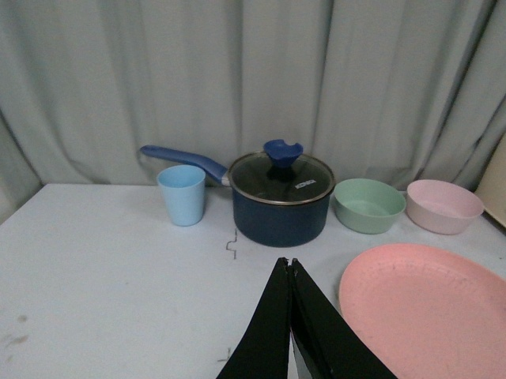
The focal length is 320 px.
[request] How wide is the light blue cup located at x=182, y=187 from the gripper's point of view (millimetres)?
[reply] 66
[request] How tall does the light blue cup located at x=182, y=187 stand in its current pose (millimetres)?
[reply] 85
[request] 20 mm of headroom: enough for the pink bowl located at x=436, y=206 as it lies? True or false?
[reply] False.
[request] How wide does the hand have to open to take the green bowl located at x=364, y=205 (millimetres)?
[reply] 113
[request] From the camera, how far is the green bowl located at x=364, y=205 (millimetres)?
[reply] 585
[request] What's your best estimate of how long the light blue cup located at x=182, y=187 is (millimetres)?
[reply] 100
